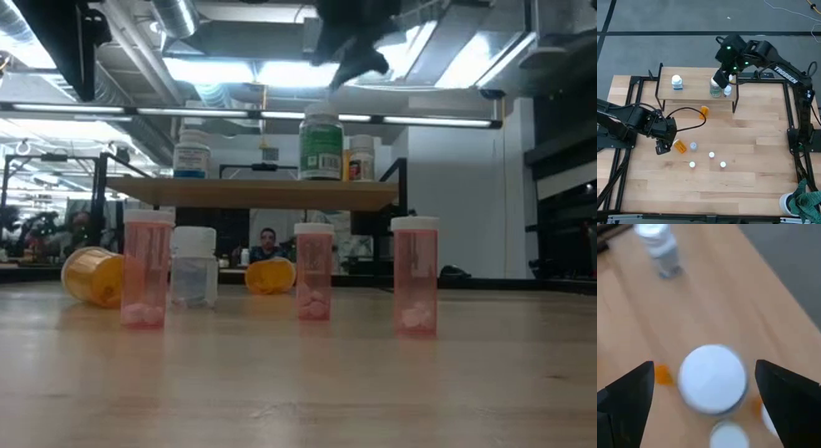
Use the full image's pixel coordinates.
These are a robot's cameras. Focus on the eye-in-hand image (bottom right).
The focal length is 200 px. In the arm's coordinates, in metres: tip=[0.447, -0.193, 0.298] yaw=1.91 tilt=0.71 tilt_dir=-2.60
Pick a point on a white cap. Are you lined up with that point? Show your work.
White cap: at (712, 378)
Going straight down, the gripper lands at: (715, 385)
Error right in the picture ≈ -0.003 m
Error up in the picture ≈ 0.007 m
Picture right, in the arm's axes = (cos(yaw), sin(yaw)) = (cos(1.91), sin(1.91)) = (-0.333, 0.943)
Picture up, in the arm's axes = (-sin(yaw), cos(yaw)) = (-0.943, -0.333)
Move = error right · picture right + error up · picture up = -0.003 · (-0.333, 0.943) + 0.007 · (-0.943, -0.333) = (-0.006, -0.005) m
Goal = tip + move = (0.447, -0.193) + (-0.006, -0.005) = (0.441, -0.198) m
Length of the move = √((-0.006)² + (-0.005)²) = 0.008 m
Lined up (within 0.02 m)? 0.008 < 0.02, so yes
